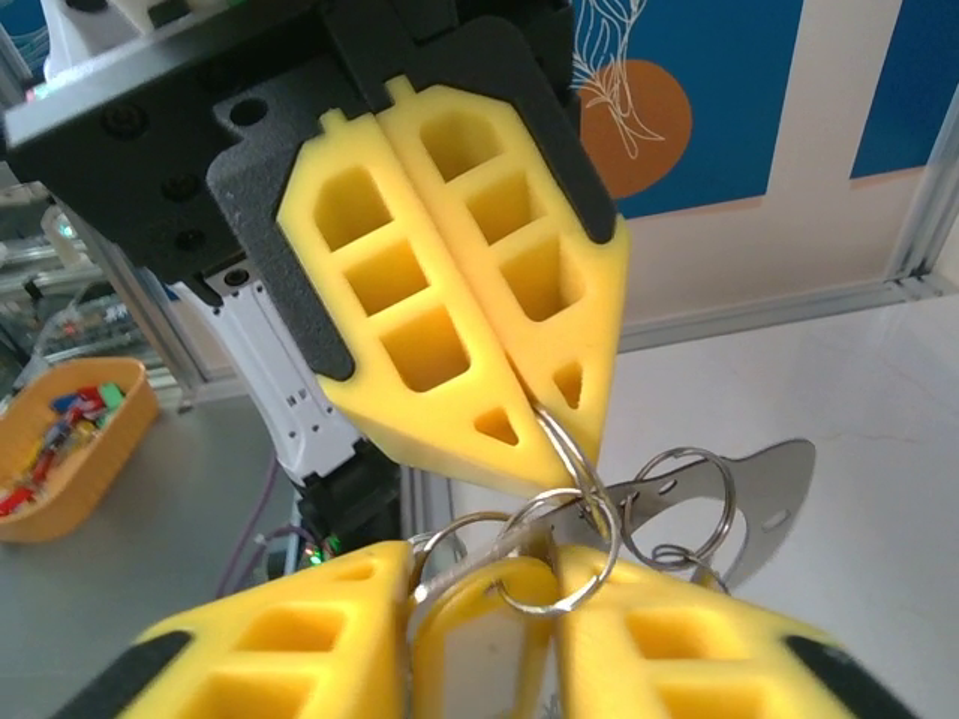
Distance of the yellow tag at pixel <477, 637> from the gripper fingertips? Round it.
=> Around 0.01 m.
